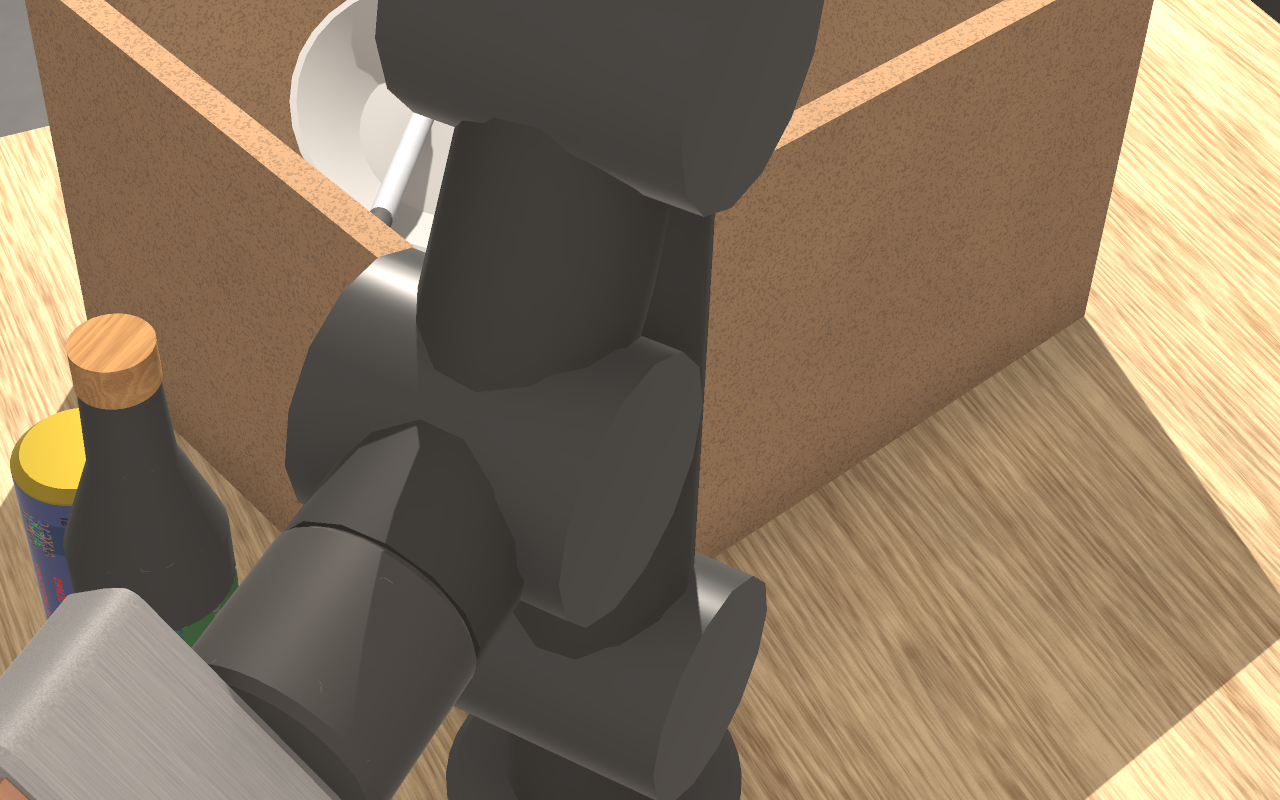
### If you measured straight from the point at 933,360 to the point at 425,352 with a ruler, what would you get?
Around 43.9 cm.

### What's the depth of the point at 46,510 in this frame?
I'd estimate 82.1 cm.

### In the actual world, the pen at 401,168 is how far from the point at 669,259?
I get 32.3 cm.

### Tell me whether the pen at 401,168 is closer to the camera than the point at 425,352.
No.

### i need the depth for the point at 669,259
Maybe 63.9 cm.

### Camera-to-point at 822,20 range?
Depth: 114.3 cm.

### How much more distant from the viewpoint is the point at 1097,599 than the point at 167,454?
My estimate is 21.0 cm.

